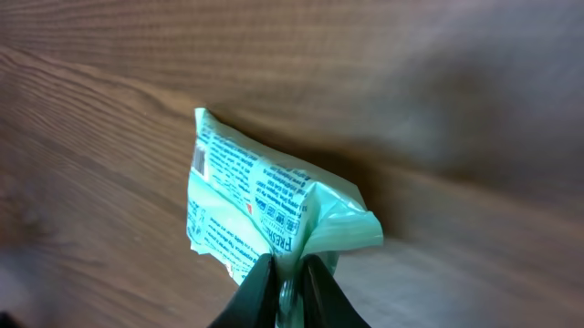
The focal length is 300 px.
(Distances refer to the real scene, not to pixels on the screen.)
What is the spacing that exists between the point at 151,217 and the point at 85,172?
84 mm

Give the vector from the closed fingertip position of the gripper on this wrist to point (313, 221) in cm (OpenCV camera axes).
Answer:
(0.9, -1.4, 1.0)

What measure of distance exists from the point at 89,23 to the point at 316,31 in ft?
0.569

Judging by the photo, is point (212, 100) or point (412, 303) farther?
point (212, 100)

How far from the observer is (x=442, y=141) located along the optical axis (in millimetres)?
115

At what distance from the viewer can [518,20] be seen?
98 millimetres

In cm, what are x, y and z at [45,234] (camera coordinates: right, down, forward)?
(-25.1, 7.4, 30.1)

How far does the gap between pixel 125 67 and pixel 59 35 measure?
0.082 m

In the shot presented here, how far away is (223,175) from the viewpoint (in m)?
0.140

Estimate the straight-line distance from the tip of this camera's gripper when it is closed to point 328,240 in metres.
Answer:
0.020

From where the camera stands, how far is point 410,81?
0.116 m

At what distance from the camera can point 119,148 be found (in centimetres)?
21.4

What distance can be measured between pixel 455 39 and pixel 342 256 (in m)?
0.104

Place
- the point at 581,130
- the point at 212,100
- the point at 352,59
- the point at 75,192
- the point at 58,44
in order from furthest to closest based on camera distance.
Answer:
1. the point at 75,192
2. the point at 58,44
3. the point at 212,100
4. the point at 352,59
5. the point at 581,130

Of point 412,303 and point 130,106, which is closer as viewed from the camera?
point 412,303

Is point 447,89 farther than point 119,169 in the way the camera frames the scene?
No

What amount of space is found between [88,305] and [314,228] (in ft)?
0.967

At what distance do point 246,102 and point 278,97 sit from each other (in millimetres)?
19

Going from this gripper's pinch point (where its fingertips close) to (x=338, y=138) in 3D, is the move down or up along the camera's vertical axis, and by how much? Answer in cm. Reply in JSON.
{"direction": "up", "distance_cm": 4.6}

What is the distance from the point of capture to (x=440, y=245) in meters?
0.122

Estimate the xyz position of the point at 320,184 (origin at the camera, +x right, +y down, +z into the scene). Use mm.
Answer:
(11, 8, 106)

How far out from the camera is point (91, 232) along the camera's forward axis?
25.5 centimetres

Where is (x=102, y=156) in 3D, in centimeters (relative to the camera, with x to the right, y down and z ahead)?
(-14.3, -0.5, 22.6)

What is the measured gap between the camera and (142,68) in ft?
0.614

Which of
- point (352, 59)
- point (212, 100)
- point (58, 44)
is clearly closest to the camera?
point (352, 59)

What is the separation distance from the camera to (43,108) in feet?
0.842

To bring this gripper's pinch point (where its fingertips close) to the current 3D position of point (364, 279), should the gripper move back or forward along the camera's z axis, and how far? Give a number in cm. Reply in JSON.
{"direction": "forward", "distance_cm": 4.5}
